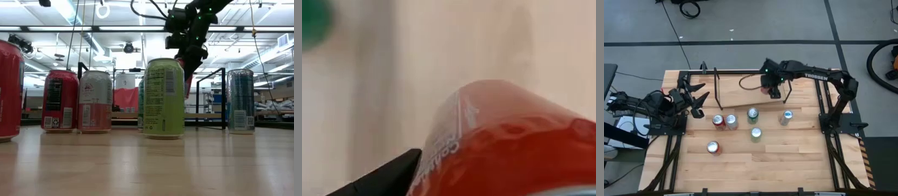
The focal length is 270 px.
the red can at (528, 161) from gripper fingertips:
5.6 cm.
